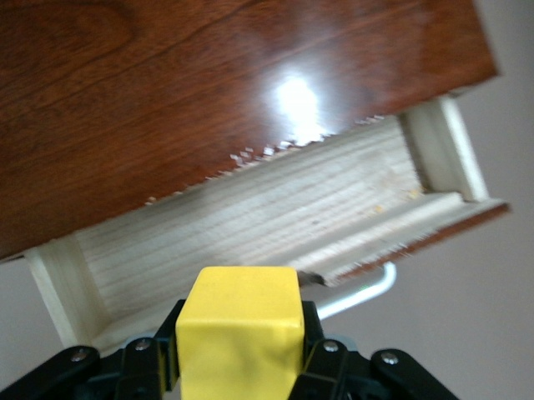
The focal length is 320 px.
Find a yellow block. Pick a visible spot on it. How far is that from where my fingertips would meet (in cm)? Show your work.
Where the fingertips would meet: at (247, 318), depth ≈ 16.4 cm
Yellow block: at (239, 324), depth ≈ 12.6 cm
Ahead = object depth - fingertip depth = 12.6 - 16.4 = -3.8 cm
Right of the fingertips ≈ -0.1 cm
Down from the fingertips ≈ -1.1 cm
Straight-line distance = √(ahead² + right² + down²) = √((-3.8)² + (-0.1)² + (-1.1)²) = 4.0 cm
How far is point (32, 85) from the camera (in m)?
0.175
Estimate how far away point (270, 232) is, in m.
0.267
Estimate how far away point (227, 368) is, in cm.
12.8
